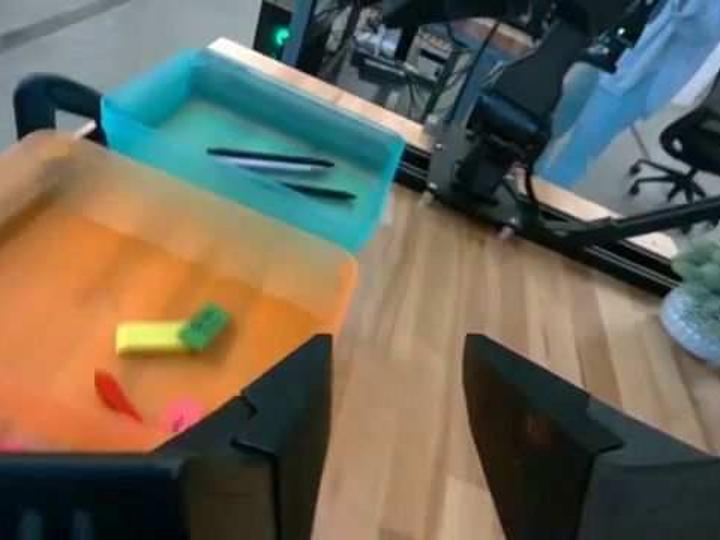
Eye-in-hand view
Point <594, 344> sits 50.6cm from the camera.
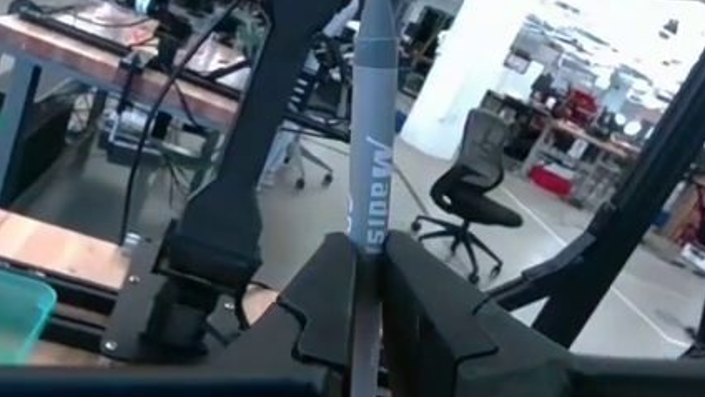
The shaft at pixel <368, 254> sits 9.9cm from the camera.
